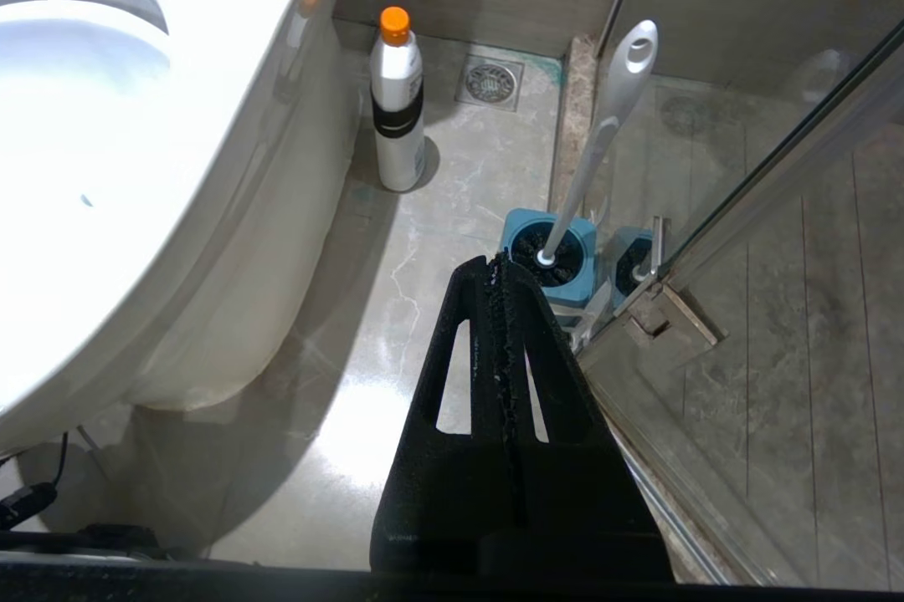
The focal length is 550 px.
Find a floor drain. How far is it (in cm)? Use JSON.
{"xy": [490, 80], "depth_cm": 91.4}
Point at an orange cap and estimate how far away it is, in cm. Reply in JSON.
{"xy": [392, 32], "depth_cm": 57.5}
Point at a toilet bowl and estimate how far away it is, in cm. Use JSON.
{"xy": [110, 227], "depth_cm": 32.2}
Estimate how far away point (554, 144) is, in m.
0.853
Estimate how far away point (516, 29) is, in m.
0.906
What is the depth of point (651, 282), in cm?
40.7
